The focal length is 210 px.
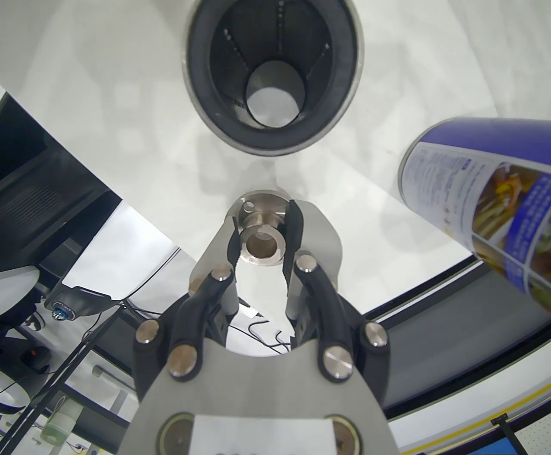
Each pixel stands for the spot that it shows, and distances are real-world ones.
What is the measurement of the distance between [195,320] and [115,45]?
0.525 feet

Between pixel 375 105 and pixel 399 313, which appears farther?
pixel 399 313

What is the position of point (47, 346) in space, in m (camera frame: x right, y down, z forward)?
(-1.463, 0.830, 1.244)

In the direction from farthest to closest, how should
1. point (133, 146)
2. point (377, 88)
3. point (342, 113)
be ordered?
1. point (133, 146)
2. point (377, 88)
3. point (342, 113)

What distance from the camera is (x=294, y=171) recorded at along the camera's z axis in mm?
136

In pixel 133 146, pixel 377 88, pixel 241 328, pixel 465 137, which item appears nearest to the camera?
pixel 465 137

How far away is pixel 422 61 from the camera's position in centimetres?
10.3

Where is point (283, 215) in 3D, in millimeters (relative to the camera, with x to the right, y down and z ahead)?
(10, -4, 128)

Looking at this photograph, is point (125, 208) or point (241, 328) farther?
point (241, 328)

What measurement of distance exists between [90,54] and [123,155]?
6.3 cm

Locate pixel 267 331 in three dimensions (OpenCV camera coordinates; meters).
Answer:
(0.001, 0.557, 1.032)

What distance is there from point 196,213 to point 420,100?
0.532 feet

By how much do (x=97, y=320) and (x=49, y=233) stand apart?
932 mm

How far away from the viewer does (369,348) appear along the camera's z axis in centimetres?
6.4

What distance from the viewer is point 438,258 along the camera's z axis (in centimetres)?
15.3

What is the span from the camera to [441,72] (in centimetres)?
10.3

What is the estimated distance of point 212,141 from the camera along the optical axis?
0.132 m

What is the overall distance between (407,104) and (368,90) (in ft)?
0.081

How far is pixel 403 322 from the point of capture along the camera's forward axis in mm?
434

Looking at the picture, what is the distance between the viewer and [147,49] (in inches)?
4.46

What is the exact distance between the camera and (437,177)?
9.5 cm

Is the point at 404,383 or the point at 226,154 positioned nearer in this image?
the point at 226,154

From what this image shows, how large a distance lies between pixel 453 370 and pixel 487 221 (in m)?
0.747
